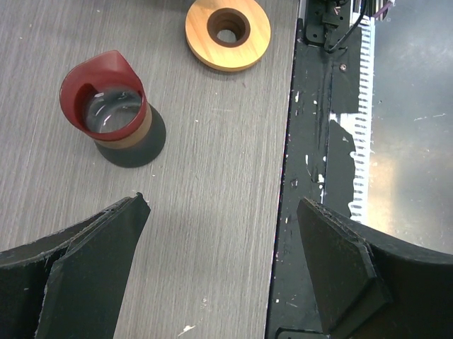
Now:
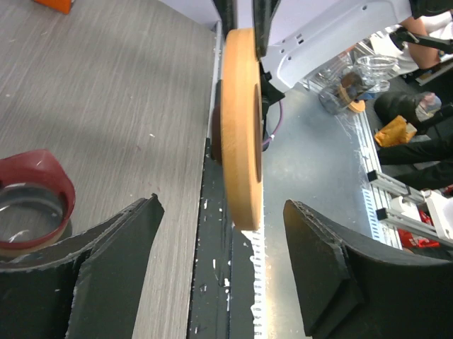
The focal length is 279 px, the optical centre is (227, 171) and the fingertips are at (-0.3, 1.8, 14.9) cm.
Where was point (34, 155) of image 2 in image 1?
[108, 56]
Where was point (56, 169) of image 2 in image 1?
[127, 68]
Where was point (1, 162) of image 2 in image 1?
[83, 66]
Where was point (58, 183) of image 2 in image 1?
[134, 83]
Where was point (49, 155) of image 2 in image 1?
[119, 56]
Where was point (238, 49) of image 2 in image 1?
out of view
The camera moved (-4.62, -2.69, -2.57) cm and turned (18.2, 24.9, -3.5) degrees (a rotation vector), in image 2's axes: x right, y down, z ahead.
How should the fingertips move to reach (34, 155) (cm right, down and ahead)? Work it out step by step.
In image 1: (108, 56)
Lens distortion: small
With the camera's turn undone = (108, 56) rotated by (-18.2, -24.9, 3.5) degrees = (-51, 118)
Shift in x = -51 − 34 = -85 px
Pixels from centre = -51 − 227 = -278 px
Depth = (focal length × move right − pixels from centre × move ahead) / shift = (279 × (-4.62) − (-278) × (-2.57)) / (-85) = (-1288.98 − 714.46) / (-85) = -2003.44 / (-85) = 23.6 cm
Right of the camera ≈ -16.6 cm
Down from the camera ≈ -1.4 cm
Offset = (right, down, depth) − fingertips = (-16.6, -1.4, 23.6) − (-0.3, 1.8, 14.9) = (-16.3, -3.2, 8.7) cm
Between the fingers? no
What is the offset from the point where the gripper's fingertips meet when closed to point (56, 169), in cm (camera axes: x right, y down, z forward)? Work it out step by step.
In image 1: (127, 68)
Lens distortion: small
With the camera's turn undone = (127, 68) rotated by (-18.2, -24.9, 3.5) degrees = (-25, 135)
Shift in x = -25 − 56 = -81 px
Pixels from centre = -25 − 227 = -252 px
Depth = (focal length × move right − pixels from centre × move ahead) / shift = (279 × (-4.62) − (-252) × (-2.57)) / (-81) = (-1288.98 − 647.64) / (-81) = -1936.62 / (-81) = 23.9 cm
Right of the camera ≈ -14.8 cm
Down from the camera ≈ -0.2 cm
Offset = (right, down, depth) − fingertips = (-14.8, -0.2, 23.9) − (-0.3, 1.8, 14.9) = (-14.5, -2.0, 9.0) cm
Between the fingers? no
